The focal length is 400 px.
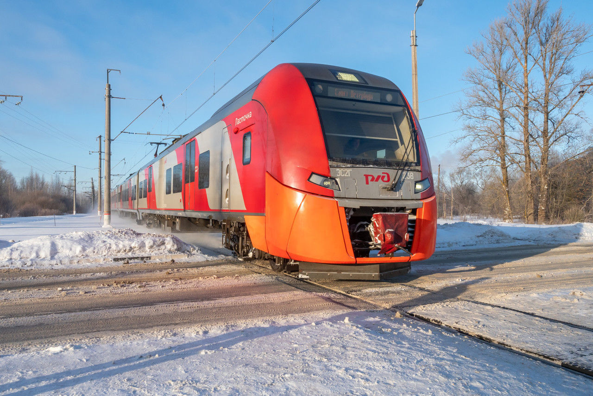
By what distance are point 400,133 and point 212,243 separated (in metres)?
9.59

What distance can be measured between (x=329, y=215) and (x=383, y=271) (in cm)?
126

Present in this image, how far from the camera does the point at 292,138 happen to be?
609 centimetres

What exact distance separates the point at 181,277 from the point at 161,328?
3.30m

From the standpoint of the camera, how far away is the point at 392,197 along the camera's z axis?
240 inches

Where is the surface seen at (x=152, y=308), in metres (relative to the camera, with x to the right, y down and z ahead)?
(-1.88, 1.44, 5.16)

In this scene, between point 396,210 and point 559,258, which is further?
point 559,258

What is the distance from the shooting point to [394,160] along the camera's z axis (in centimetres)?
639

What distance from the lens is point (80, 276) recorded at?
7.65 meters

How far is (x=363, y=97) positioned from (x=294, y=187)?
215 cm

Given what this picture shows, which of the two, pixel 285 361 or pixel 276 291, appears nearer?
pixel 285 361

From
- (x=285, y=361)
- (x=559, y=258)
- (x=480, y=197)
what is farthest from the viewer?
(x=480, y=197)

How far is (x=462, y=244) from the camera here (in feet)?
48.1

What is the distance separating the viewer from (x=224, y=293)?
604 centimetres

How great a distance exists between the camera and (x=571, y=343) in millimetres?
3924

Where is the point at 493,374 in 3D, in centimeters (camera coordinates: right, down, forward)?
(152, 136, 305)

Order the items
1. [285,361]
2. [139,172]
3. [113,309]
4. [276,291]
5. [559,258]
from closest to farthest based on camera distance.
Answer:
[285,361] → [113,309] → [276,291] → [559,258] → [139,172]

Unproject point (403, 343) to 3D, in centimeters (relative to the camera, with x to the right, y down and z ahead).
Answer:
(101, 138, 375)

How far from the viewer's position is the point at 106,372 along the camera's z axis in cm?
303

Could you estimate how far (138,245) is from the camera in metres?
10.5

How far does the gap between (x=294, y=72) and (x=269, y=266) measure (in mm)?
4233

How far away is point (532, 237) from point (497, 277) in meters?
11.8

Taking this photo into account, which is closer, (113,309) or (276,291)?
(113,309)
